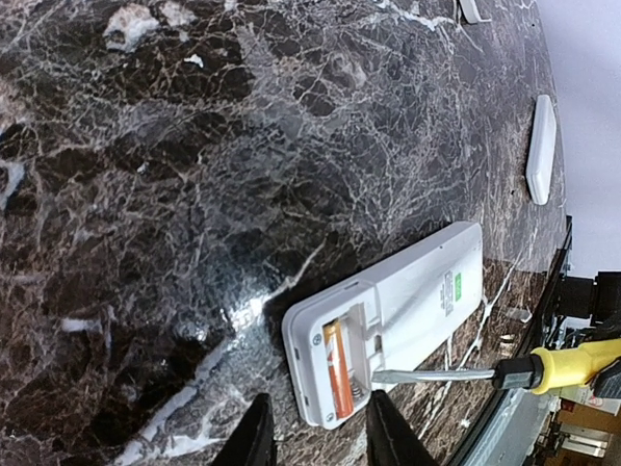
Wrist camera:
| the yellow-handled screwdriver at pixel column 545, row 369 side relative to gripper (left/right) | right |
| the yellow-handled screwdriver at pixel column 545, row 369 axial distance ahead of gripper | 13 mm |
